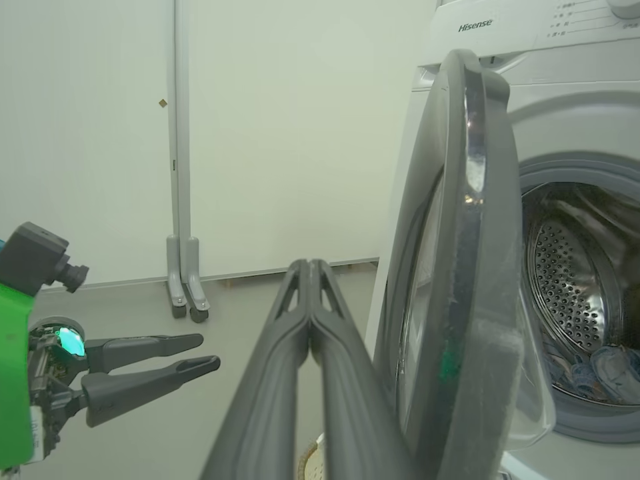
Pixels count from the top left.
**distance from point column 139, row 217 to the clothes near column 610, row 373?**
Straight line: 116.2 centimeters.

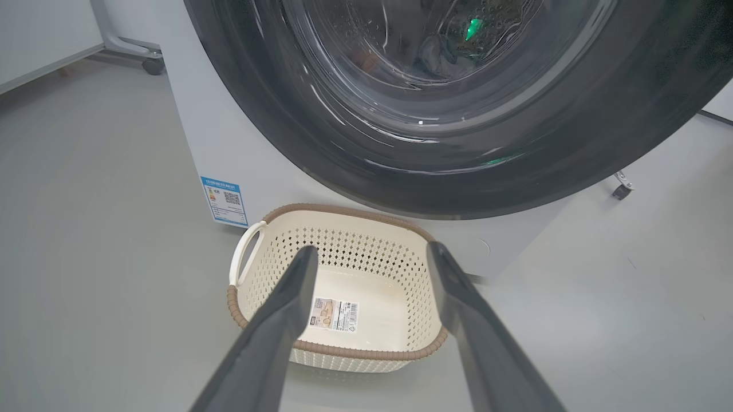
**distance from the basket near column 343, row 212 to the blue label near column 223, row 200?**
Straight line: 21.2 centimeters.

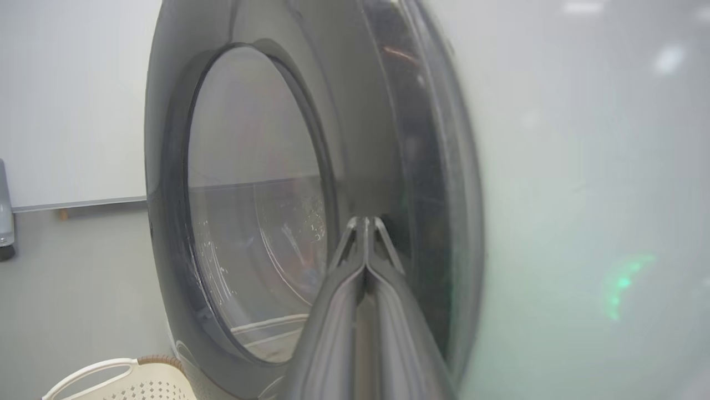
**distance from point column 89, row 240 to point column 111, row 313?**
Straight line: 32.9 centimeters.

